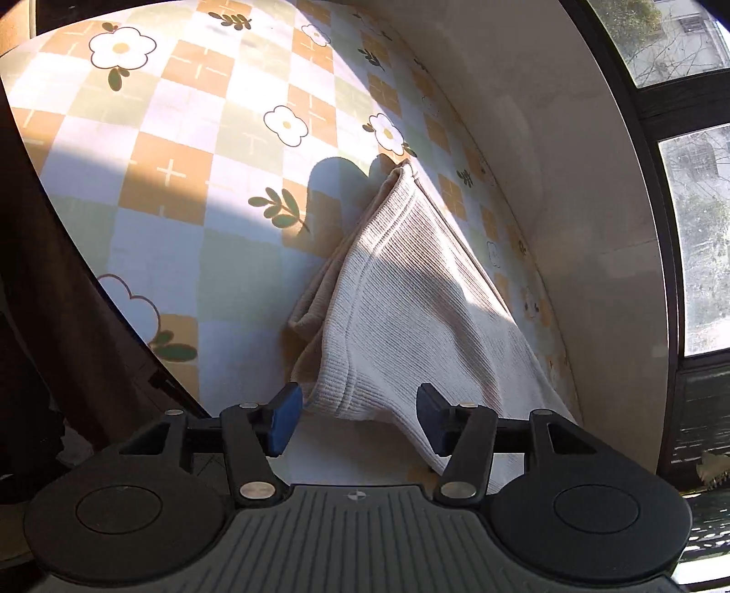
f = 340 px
In this image, the depth of the pale stone sill located at 548,160 is roughly 0.456 m.
Looking through the camera, pixel 612,154 is about 0.384 m away.
The distance between the lens and the flowered tablecloth located at 192,137 is 0.202 m.
The z-distance from the camera to the pants located at 402,310 is 0.284 m.
The distance from the camera to pixel 563,217 minus the distance to pixel 295,455 comes out to 0.291 m.
